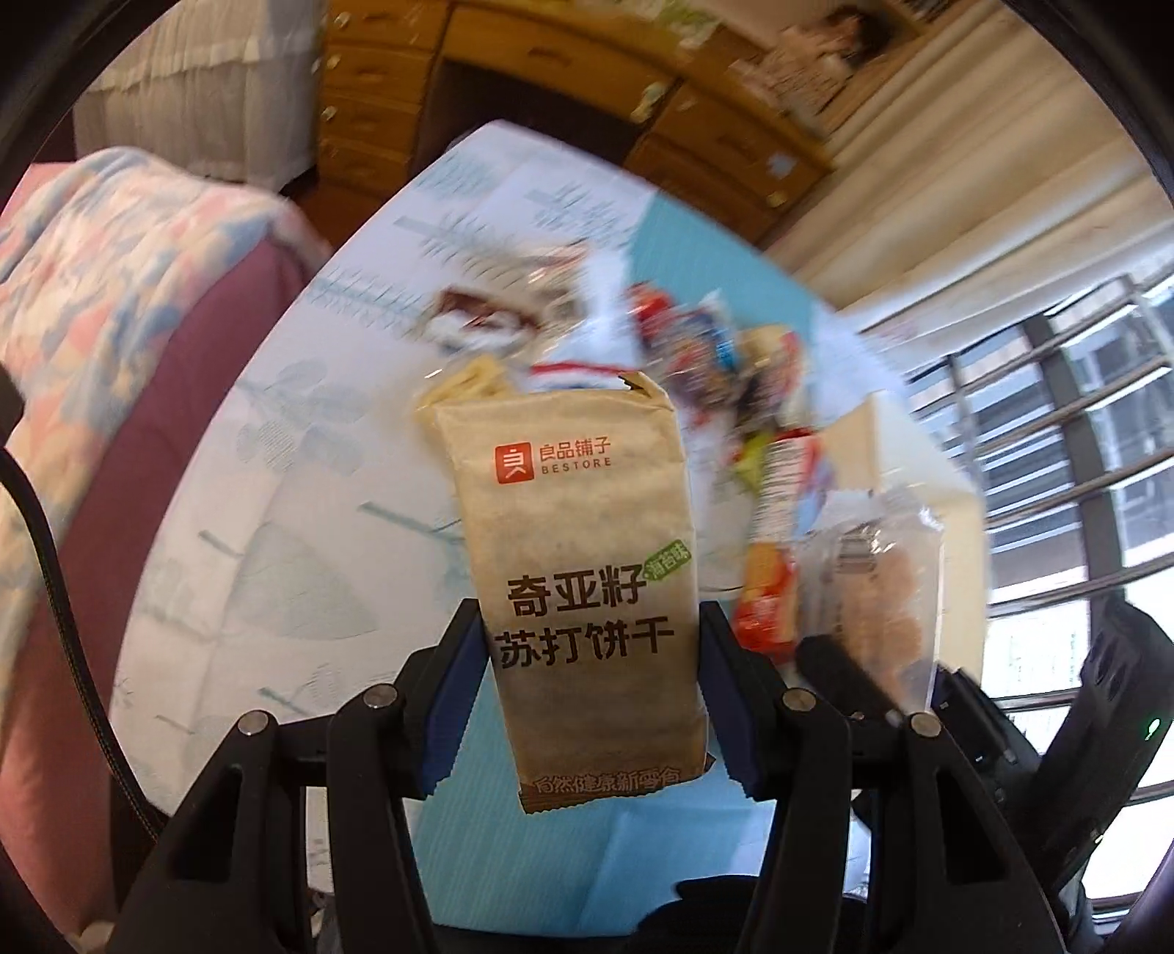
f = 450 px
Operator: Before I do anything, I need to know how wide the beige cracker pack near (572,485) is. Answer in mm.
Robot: To fit around the beige cracker pack near (572,485), the fingers should spread 54 millimeters.
